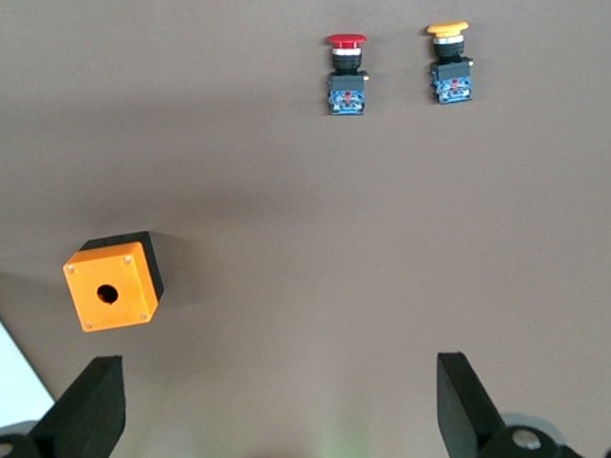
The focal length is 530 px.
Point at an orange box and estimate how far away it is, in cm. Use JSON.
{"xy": [114, 284], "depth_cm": 53.4}
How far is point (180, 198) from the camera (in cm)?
57.9
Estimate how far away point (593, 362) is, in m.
0.655
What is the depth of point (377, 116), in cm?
56.2
